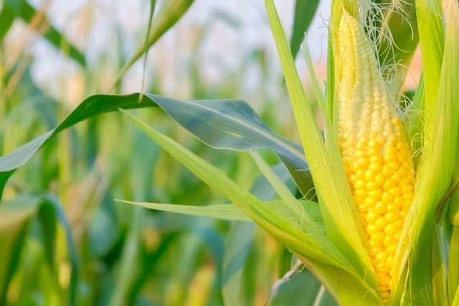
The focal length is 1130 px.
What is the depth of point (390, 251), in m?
0.652
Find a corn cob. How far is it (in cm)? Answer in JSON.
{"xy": [372, 146], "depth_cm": 65.0}
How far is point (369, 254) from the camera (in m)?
0.654
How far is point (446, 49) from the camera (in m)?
0.628
